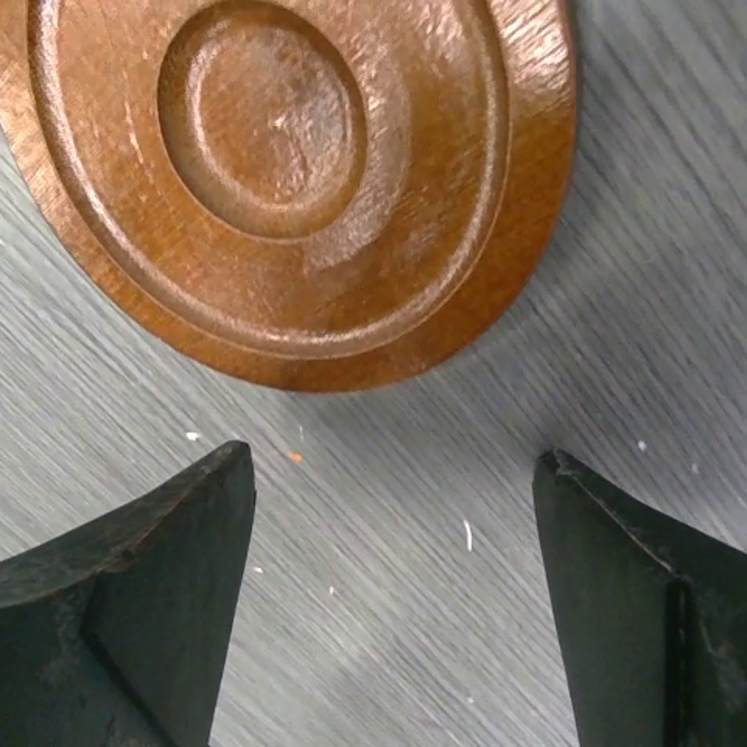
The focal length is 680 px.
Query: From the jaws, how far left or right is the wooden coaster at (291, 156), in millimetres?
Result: 18 mm to the left
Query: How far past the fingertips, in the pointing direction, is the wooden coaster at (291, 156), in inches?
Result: 1.1 in
